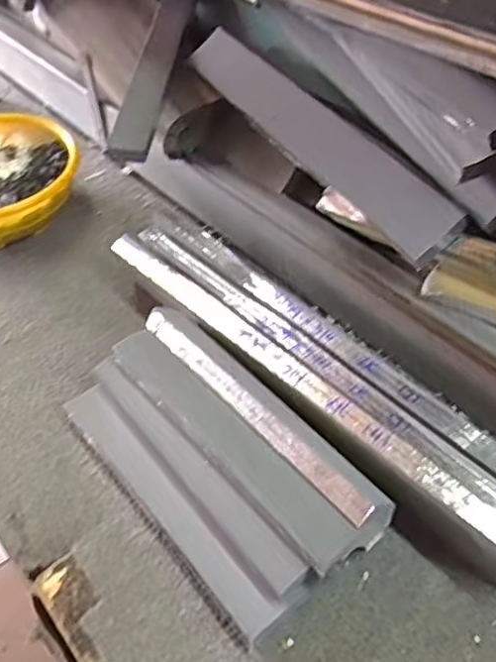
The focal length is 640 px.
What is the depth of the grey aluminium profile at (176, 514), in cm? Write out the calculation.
Edges: (74, 398), (269, 626)
True size: about 25.5 cm
Size in the image = sqrt((269 - 74)^2 + (626 - 398)^2) = 300 px
Depth = focal length * true size / size in the image = 640 * 25.5 / 300 = 54.4 cm
